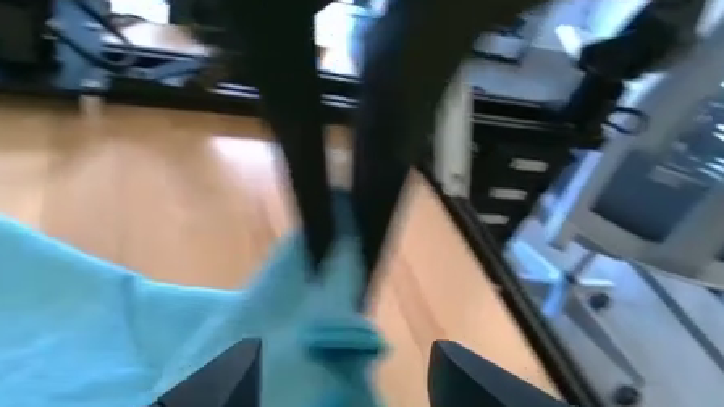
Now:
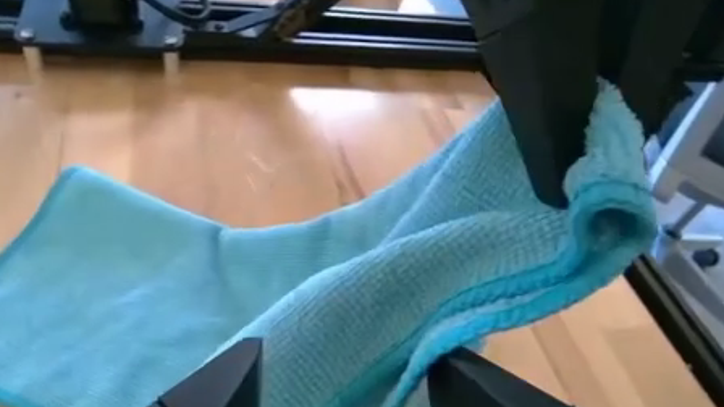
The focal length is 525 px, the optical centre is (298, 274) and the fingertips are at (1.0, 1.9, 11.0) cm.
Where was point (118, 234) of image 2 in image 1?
[24, 282]
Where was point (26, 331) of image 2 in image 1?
out of view
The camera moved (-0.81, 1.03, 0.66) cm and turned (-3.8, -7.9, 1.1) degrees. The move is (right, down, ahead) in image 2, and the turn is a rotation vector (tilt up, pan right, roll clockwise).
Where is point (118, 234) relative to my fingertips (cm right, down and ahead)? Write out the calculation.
Same point in image 1: (24, 282)
Lens distortion: small
Without the rotation = (24, 282) rotated by (3.8, 7.9, -1.1) degrees = (110, 252)
Parallax in y = 252 − 234 = 18 px
Pixels from centre = 252 − 274 = -22 px
Depth = (focal length × move down − pixels from centre × move ahead) ÷ parallax = (525 × 1.03 − (-22) × 0.66) ÷ 18 = (540.75 − (-14.52)) ÷ 18 = 555.27 ÷ 18 = 30.8 cm
Right of the camera = (x − centre x) × depth ÷ focal length = (118 − 298) × 30.8 ÷ 525 = -10.6 cm
Down from the camera = (y − centre y) × depth ÷ focal length = (234 − 274) × 30.8 ÷ 525 = -2.3 cm
Offset = (right, down, depth) − fingertips = (-10.6, -2.3, 30.8) − (1.0, 1.9, 11.0) = (-11.6, -4.2, 19.8) cm
Between the fingers? no
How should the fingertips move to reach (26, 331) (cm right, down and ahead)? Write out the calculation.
Same point in image 1: out of view, so can't triangulate
Depth by eye ≈ 26.7 cm
Right of the camera ≈ -14.0 cm
Down from the camera ≈ 2.9 cm
Offset = (right, down, depth) − fingertips = (-14.0, 2.9, 26.7) − (1.0, 1.9, 11.0) = (-15.0, 1.0, 15.7) cm
Between the fingers? no
